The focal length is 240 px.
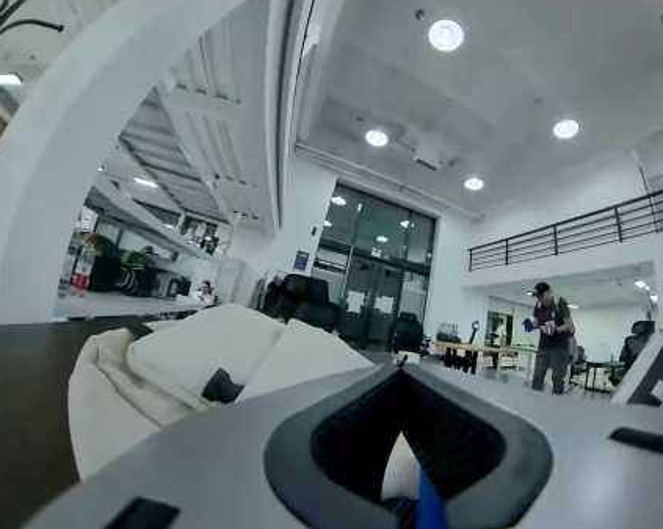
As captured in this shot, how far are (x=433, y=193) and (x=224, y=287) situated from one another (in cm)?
646.9

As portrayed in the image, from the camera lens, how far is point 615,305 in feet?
11.13

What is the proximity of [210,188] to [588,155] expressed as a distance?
7491mm

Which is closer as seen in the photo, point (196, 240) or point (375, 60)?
point (196, 240)

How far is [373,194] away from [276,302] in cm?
585.8

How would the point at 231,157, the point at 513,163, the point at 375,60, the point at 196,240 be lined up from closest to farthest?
the point at 196,240
the point at 231,157
the point at 375,60
the point at 513,163

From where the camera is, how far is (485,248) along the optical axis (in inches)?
234.95

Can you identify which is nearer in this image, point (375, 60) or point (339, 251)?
point (375, 60)

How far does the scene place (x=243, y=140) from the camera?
2.80 metres

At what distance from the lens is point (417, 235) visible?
680.7 centimetres

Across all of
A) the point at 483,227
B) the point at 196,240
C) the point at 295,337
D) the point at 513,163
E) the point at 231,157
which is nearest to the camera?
the point at 295,337

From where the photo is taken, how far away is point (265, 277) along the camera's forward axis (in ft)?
18.23

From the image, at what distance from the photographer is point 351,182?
6.41 m

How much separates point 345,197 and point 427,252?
9.712 ft

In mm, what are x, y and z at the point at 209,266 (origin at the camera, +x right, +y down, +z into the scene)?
(-2733, 71, 5286)

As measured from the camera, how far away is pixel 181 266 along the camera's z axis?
5.27 m

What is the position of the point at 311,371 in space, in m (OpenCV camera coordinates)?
(-0.025, 0.114, 0.248)

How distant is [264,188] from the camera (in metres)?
3.37

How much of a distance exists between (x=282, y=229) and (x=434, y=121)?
4.61 meters

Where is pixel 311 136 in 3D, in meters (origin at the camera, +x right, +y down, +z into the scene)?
(-0.688, -3.485, 6.136)

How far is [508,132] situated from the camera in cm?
406.2

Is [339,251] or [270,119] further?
[339,251]

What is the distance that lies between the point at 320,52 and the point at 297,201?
3458mm
